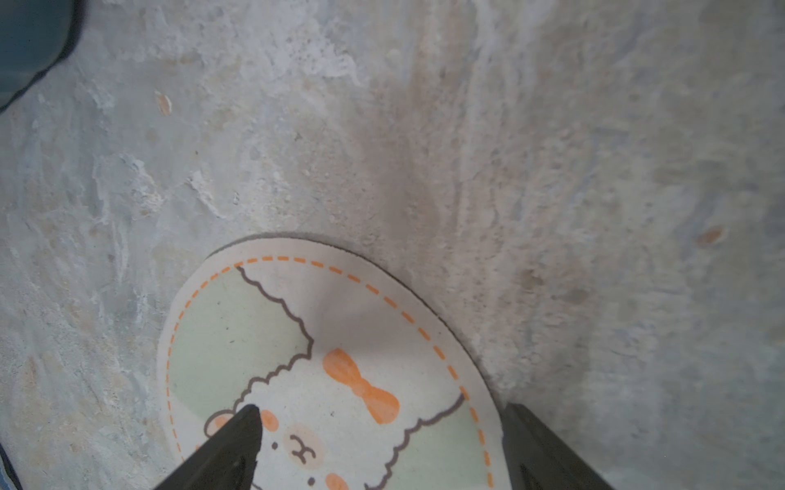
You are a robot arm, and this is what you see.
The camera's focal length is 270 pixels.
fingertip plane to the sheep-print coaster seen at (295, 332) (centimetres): 3
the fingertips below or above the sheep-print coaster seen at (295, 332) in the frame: below
